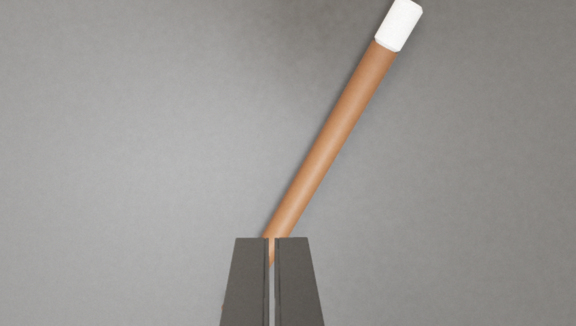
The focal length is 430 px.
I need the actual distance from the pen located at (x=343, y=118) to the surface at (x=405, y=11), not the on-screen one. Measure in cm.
3.5
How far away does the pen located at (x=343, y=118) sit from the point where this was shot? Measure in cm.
13.4
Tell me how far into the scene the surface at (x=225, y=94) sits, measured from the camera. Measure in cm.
13.7
